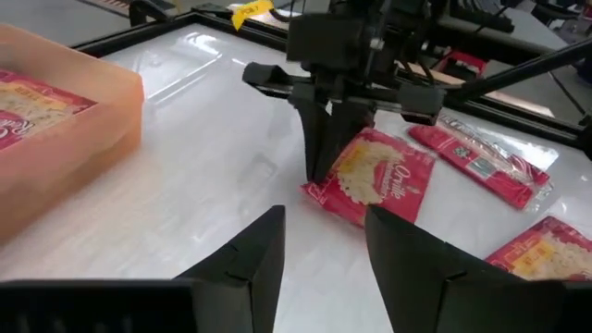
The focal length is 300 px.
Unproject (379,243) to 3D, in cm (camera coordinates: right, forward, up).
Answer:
(2.4, 9.0, -2.2)

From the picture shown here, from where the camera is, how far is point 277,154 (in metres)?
0.333

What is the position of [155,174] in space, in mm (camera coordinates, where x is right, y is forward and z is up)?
(-132, 277, -5)

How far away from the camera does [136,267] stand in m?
0.209

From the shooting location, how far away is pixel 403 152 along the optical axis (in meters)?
0.355

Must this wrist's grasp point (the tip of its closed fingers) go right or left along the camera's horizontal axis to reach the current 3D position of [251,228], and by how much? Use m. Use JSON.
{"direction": "left", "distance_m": 0.023}

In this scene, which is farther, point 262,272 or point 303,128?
point 303,128

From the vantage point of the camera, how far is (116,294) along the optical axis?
3.5cm

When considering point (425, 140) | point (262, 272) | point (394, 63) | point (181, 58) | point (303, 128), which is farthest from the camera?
point (394, 63)

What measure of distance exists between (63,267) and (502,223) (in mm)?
392

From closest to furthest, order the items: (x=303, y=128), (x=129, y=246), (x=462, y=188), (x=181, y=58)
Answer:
(x=129, y=246), (x=303, y=128), (x=462, y=188), (x=181, y=58)

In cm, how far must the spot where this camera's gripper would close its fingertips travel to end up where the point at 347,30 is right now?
14.9

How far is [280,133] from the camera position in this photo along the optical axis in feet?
1.190

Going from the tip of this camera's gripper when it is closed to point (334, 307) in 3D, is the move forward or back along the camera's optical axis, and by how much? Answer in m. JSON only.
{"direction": "forward", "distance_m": 0.106}

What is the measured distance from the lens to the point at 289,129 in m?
0.373

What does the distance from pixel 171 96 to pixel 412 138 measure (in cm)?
32.0

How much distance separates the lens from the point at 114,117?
0.249m

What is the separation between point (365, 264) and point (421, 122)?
13.7 centimetres

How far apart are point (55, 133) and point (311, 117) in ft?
0.628

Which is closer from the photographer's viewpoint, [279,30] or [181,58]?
[181,58]

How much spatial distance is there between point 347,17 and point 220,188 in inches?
7.02

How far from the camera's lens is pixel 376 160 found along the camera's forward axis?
33.3 centimetres

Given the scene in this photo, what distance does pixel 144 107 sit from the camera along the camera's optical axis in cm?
35.0

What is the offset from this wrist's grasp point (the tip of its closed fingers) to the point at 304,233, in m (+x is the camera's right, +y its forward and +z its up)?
(-0.005, 0.150, -0.036)

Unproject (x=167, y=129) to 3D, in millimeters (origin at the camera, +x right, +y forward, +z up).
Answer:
(-144, 329, 45)

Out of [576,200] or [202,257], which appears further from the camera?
[576,200]

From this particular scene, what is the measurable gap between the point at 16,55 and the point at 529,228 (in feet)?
1.812
